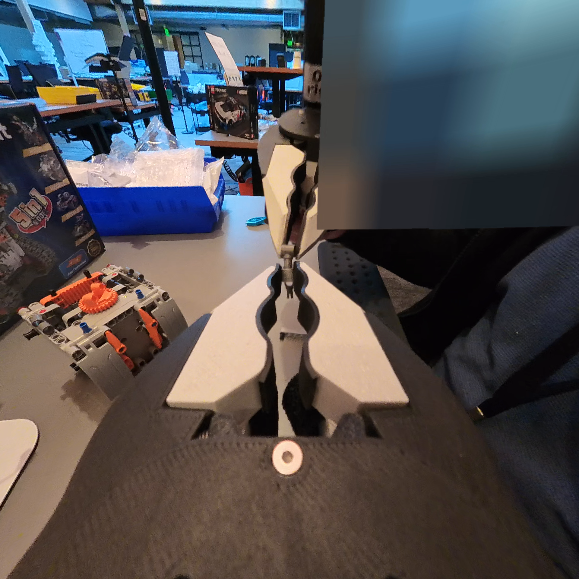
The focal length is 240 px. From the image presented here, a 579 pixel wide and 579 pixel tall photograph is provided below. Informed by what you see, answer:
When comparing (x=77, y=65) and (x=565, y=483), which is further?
(x=77, y=65)

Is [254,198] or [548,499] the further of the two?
[254,198]

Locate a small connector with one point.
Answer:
(287, 275)

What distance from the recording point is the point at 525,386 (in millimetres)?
193

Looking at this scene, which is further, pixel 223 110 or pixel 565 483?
pixel 223 110

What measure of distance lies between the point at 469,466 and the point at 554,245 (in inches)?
9.94

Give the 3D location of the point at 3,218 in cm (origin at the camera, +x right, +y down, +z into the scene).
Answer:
(-34.8, -8.7, 29.5)

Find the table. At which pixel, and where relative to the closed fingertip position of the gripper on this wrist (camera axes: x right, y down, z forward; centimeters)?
(188, 250), offset (-19.6, -5.9, 31.8)

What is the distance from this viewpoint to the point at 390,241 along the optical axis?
340 mm

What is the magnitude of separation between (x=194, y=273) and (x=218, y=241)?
110mm

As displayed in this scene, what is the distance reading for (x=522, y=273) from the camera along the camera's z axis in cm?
22.2

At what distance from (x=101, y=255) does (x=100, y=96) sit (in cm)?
292.6

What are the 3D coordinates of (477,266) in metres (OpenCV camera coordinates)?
(0.209, -0.026, 0.269)

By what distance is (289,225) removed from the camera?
0.498 feet

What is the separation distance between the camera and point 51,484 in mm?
199

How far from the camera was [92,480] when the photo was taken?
0.161 ft

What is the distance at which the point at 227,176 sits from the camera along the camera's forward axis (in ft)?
9.83

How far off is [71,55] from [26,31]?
1.47m

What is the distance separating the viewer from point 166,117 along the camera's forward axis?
130.1 centimetres
